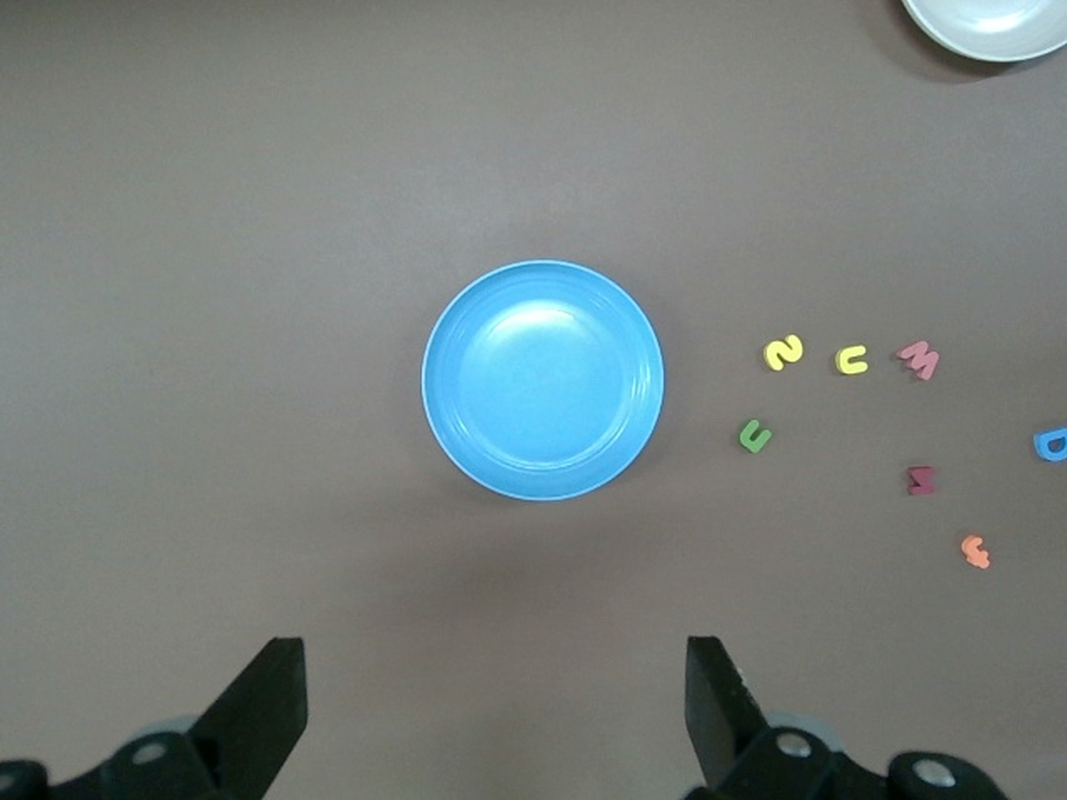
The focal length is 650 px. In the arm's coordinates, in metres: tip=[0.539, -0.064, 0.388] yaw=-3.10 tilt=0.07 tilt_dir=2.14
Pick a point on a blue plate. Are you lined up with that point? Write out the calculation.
Blue plate: at (542, 365)
Spot straight below the gripper: (510, 412)
Offset right in the picture ≈ 0.029 m
Offset up in the picture ≈ 0.039 m
Picture right, in the arm's axes = (cos(yaw), sin(yaw)) = (cos(-3.10), sin(-3.10)) = (-0.999, -0.042)
Picture up, in the arm's axes = (-sin(yaw), cos(yaw)) = (0.042, -0.999)
Move = offset right × picture right + offset up × picture up = 0.029 × (-0.999, -0.042) + 0.039 × (0.042, -0.999) = (-0.027, -0.040) m
Target = tip + move = (0.539, -0.064) + (-0.027, -0.040) = (0.512, -0.104) m
Length of the move = √((-0.027)² + (-0.040)²) = 0.048 m
Lined up (within 0.02 m)? 0.048 ≥ 0.02, so no
